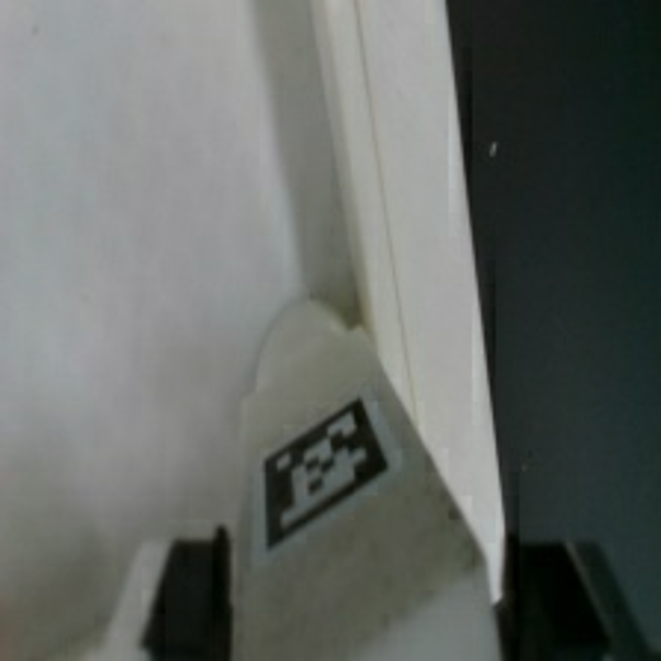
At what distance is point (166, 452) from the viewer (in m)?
0.141

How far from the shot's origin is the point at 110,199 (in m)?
0.128

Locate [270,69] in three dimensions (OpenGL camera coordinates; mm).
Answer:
(-18, 40, -130)

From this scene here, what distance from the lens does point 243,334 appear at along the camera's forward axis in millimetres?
139

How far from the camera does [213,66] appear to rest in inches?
5.00

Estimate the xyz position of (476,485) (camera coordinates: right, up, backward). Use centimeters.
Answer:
(3.9, -2.5, -13.0)

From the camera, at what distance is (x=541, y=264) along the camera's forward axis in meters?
0.156

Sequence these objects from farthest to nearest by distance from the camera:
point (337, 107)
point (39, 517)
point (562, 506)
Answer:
point (562, 506), point (39, 517), point (337, 107)

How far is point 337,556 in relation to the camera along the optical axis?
69 millimetres

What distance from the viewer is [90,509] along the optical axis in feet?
0.458

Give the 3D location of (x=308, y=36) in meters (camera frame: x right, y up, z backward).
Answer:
(-0.008, 0.045, -0.130)

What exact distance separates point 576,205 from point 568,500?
6.1cm

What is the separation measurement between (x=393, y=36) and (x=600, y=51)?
0.082 meters

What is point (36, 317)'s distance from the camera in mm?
129

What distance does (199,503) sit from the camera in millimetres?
145

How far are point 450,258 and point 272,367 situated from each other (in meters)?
0.052

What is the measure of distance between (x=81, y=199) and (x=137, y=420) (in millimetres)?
38

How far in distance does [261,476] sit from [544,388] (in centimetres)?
11.4

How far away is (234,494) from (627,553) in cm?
15.0

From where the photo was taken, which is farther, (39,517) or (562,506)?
(562,506)

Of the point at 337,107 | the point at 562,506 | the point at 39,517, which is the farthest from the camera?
the point at 562,506

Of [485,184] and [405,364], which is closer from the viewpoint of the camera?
[405,364]
